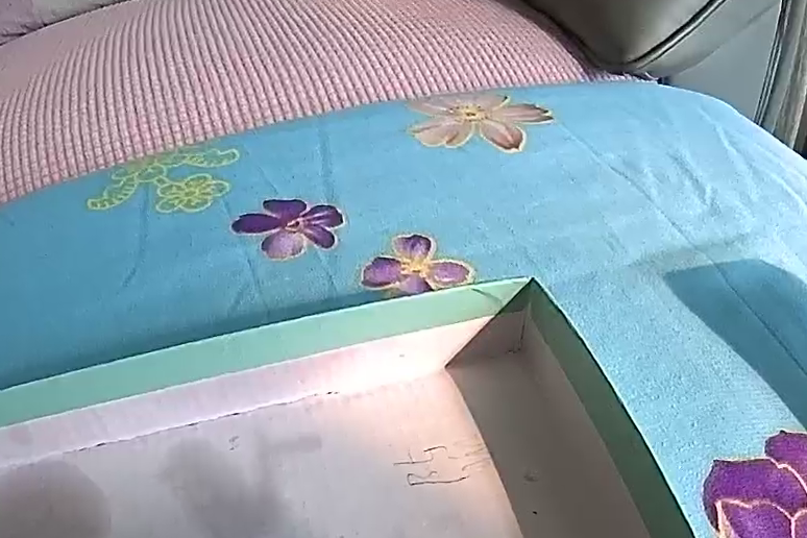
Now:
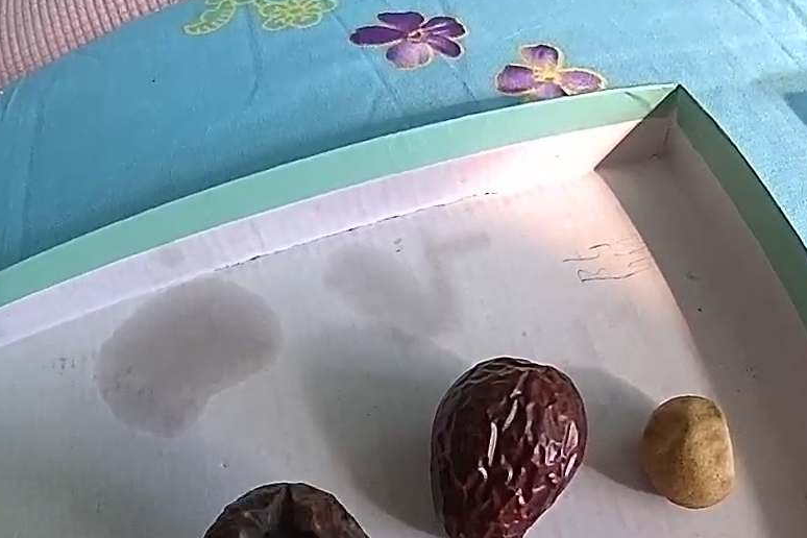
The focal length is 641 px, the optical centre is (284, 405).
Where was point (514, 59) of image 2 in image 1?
[385, 251]
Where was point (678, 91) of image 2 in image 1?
[530, 286]
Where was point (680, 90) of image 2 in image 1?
[533, 285]
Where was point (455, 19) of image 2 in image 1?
[336, 208]
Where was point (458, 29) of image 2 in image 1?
[336, 219]
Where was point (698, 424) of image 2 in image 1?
out of view
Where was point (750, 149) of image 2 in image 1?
[616, 337]
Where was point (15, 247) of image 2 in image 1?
out of view
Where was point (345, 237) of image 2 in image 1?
[183, 432]
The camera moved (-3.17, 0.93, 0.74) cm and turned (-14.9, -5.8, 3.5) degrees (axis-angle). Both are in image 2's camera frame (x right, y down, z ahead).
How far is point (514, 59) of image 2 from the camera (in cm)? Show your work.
Match in image 1: (385, 251)
Lens distortion: too large to triangulate
Depth by eye ~ 21.3 cm
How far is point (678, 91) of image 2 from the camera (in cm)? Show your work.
Match in image 1: (530, 286)
Lens distortion: too large to triangulate
Depth by eye ~ 15.2 cm
